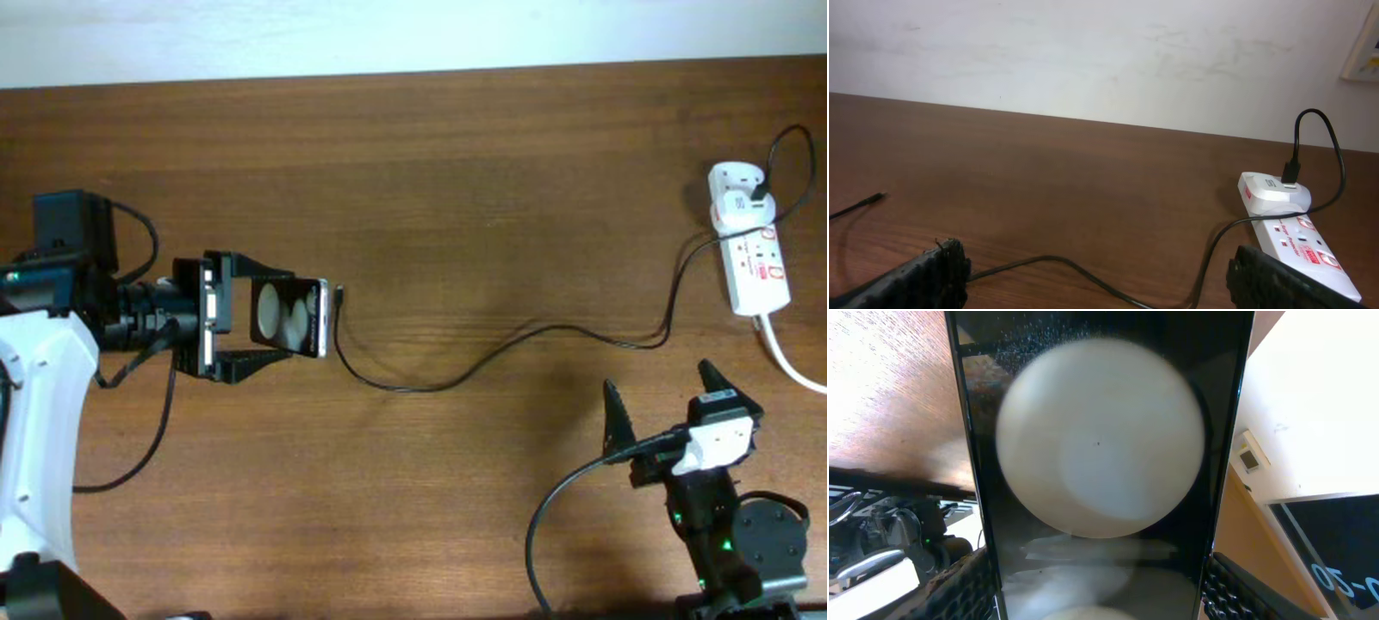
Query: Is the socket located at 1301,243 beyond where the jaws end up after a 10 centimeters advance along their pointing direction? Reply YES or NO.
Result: YES
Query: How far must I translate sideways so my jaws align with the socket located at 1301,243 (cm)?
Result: right 22 centimeters
